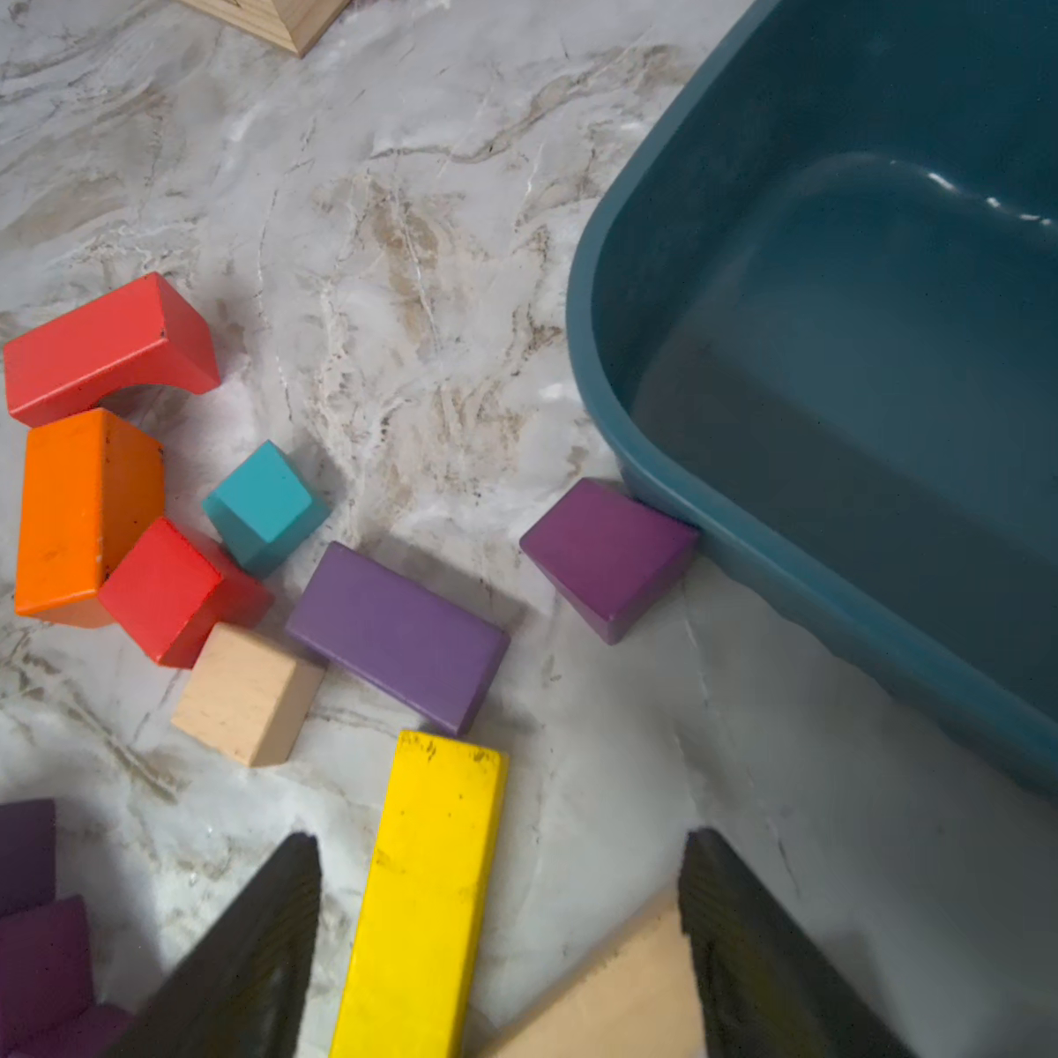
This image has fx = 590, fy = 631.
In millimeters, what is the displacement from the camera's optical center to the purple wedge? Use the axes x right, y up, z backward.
(26, -7, -148)
